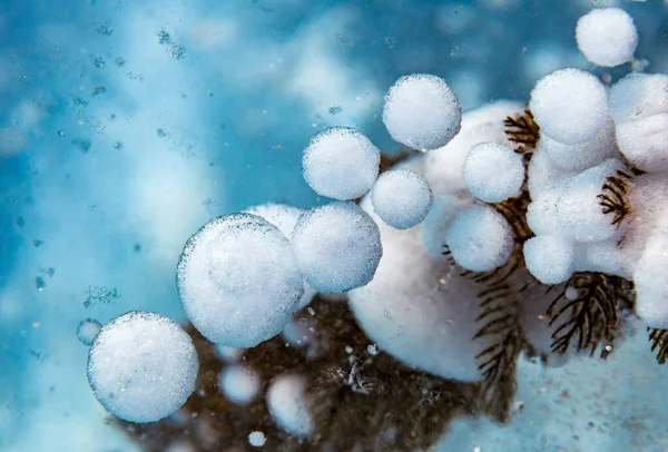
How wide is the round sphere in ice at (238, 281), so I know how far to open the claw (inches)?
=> Somewhere near 1.2 inches.
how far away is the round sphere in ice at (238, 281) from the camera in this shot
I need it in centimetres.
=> 21.5 centimetres, roughly.
